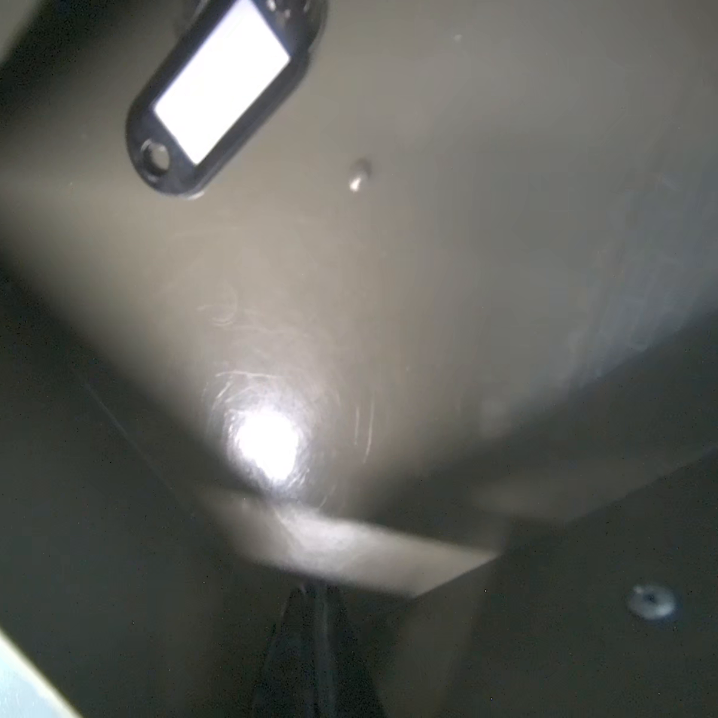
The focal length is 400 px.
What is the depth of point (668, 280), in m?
0.078
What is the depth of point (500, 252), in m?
0.081
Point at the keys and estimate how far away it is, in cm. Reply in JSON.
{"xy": [222, 93], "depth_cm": 7.2}
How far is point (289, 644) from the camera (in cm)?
7.4
